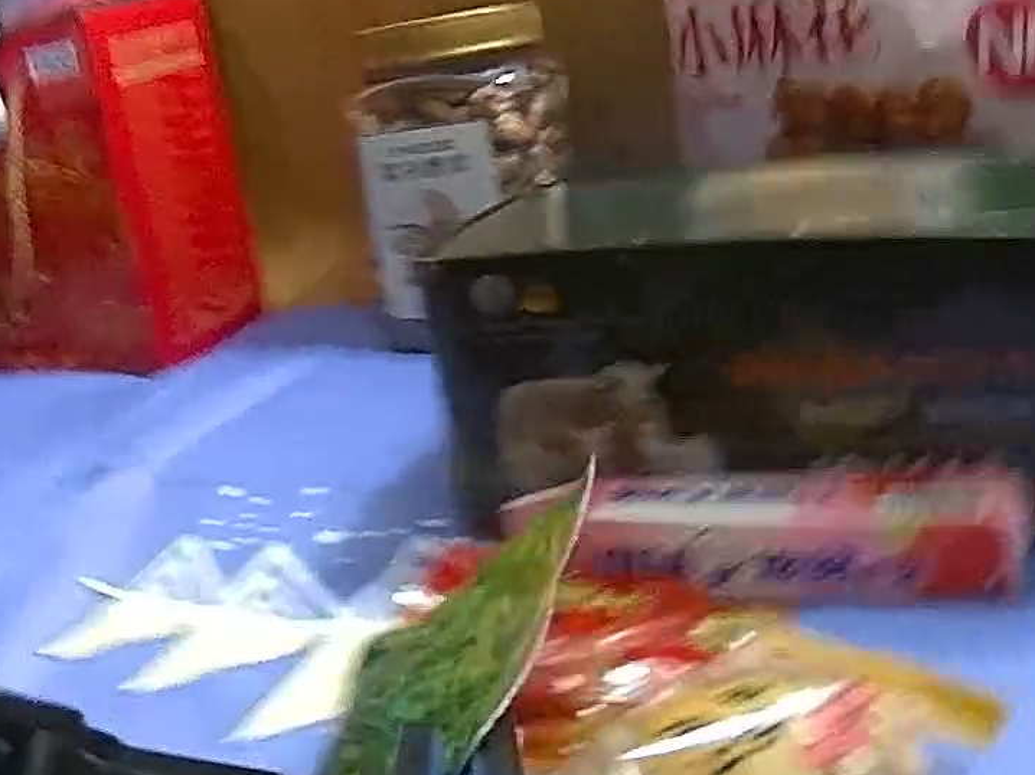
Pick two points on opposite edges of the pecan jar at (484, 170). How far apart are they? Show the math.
Real size ≈ 9.3 cm
Edges: (364, 190), (569, 157)
Size in pixels = √((569 − 364)² + (190 − 157)²) = 208 px
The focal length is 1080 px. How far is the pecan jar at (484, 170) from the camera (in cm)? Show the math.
Depth = focal length × real size / size in pixels = 1080 × 9.3 / 208 = 48.3 cm
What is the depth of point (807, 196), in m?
0.306
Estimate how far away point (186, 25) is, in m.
0.517
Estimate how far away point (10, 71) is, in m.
0.478
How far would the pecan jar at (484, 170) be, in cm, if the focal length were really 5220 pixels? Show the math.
Depth = focal length × real size / size in pixels = 5220 × 9.3 / 208 = 233.4 cm
